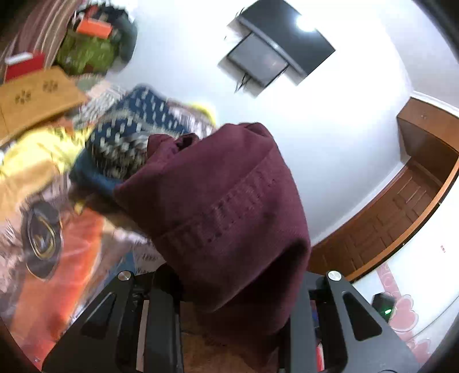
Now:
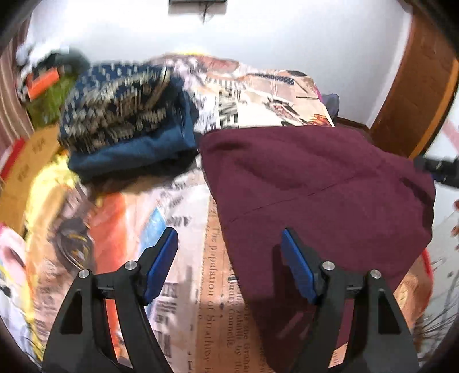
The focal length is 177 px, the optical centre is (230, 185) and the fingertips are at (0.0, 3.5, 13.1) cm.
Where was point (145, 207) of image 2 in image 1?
[120, 243]
